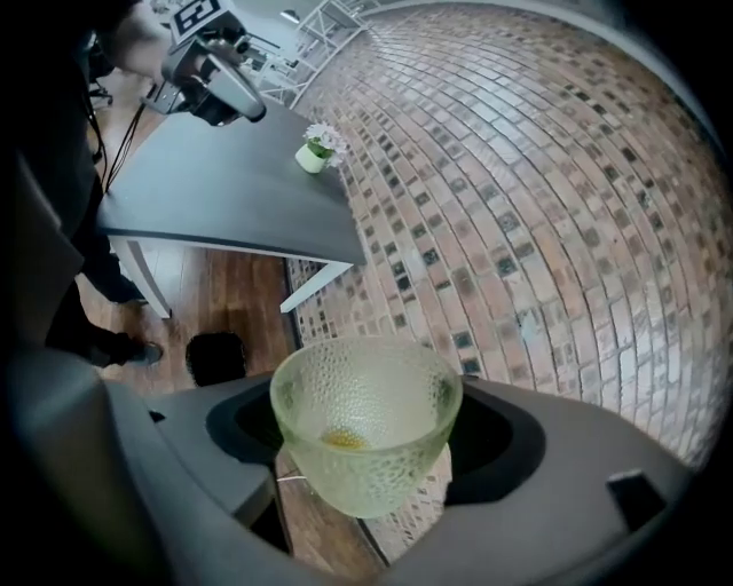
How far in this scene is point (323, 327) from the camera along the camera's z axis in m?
0.876

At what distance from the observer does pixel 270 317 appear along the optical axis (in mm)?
1034

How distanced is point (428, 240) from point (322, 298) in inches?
23.64

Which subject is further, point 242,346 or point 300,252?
point 242,346

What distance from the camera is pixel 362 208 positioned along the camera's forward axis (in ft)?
2.326

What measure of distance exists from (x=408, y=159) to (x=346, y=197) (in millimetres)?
341

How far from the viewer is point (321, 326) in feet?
2.916

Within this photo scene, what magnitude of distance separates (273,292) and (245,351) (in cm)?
43.3

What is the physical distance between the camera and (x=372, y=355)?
10.6 centimetres

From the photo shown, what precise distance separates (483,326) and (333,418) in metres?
0.455

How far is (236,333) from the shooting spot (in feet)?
2.782

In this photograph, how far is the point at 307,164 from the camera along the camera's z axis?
612 millimetres

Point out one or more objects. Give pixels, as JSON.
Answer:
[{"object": "pale green textured glass cup", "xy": [367, 429]}]

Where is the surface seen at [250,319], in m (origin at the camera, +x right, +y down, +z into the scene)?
(-0.718, 0.196, 0.934)

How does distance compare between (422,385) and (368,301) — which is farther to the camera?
(368,301)

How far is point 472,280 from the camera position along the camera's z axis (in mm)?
432

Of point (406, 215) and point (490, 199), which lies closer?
point (490, 199)

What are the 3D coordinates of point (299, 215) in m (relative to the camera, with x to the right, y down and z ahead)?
(-0.219, -0.235, 0.515)
